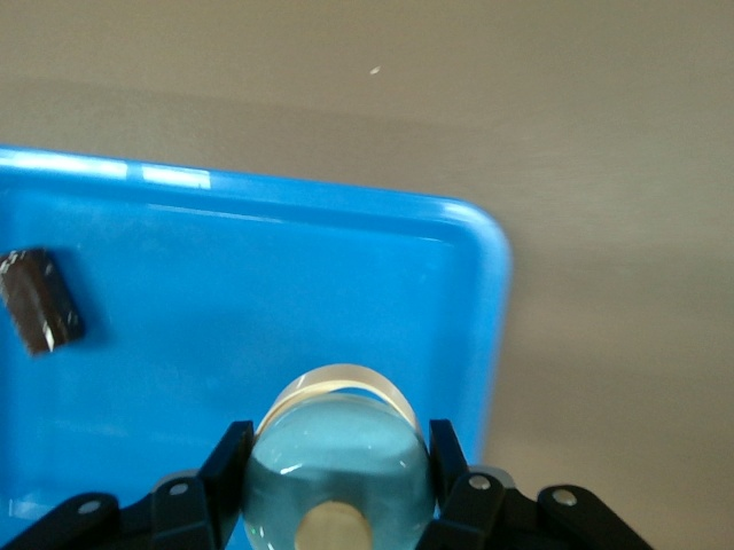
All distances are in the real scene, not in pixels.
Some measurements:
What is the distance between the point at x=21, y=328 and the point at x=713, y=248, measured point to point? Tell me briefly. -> roughly 41.8 cm
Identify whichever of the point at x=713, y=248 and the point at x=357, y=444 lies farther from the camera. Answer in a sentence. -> The point at x=713, y=248 is more distant.
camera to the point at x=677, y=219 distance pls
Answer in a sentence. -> The depth is 26.3 cm.
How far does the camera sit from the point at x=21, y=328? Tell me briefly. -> Maybe 26.1 cm.
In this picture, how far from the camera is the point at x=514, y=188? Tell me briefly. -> About 26.3 cm from the camera.
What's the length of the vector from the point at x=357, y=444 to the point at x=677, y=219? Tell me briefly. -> Looks like 24.6 cm.
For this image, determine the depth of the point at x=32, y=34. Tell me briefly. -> 25.8 cm, roughly.
